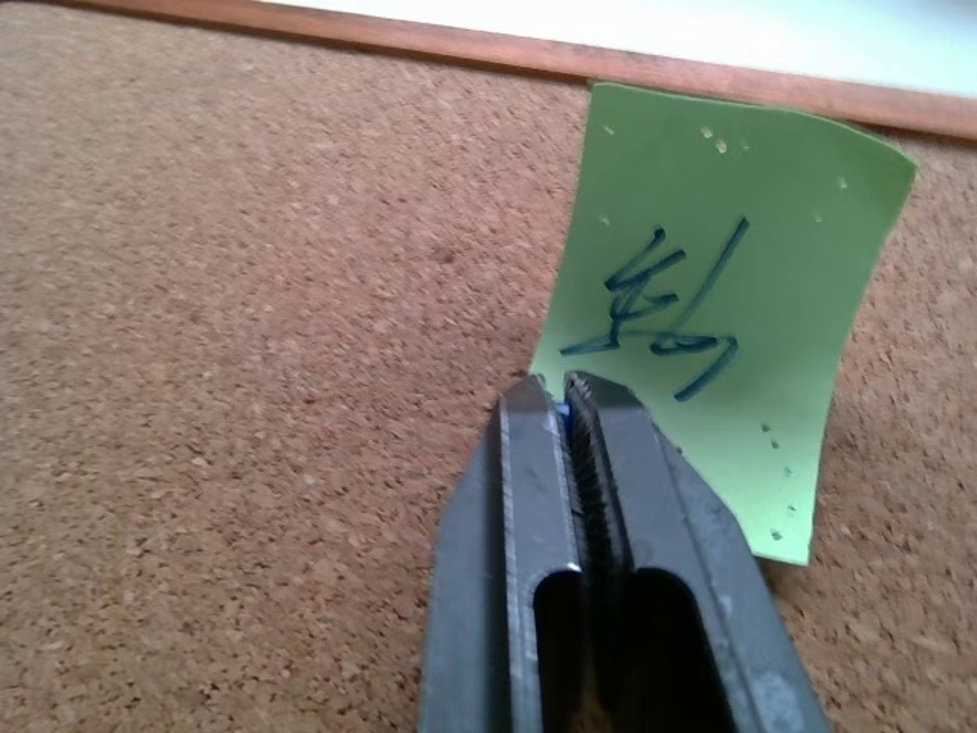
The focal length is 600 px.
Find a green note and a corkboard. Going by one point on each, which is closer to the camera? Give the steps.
Green note: pixel (730, 225), depth ≈ 10.3 cm
Corkboard: pixel (280, 252), depth ≈ 13.9 cm
Depths: 10.3 < 13.9
Closer to the camera: green note
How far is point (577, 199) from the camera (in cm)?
11.0
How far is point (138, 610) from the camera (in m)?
0.09
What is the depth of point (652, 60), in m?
0.17
